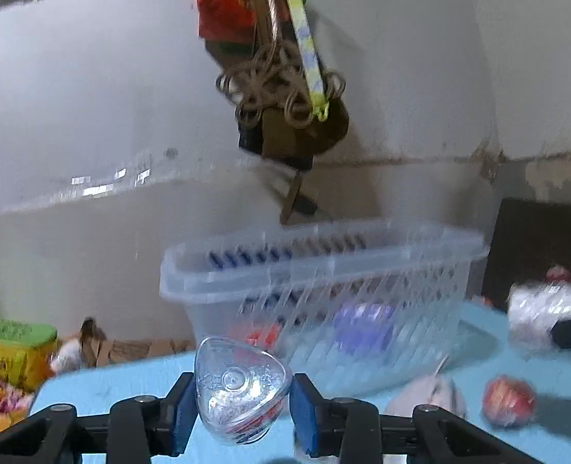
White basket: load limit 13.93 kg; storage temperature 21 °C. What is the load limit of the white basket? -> The load limit of the white basket is 13.93 kg.
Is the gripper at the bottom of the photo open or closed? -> The gripper is open, with a gap between its dark fingers.
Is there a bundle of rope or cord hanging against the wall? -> Yes, a looped bundle of cord hangs against the wall.
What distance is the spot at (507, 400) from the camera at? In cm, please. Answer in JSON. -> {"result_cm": 23}
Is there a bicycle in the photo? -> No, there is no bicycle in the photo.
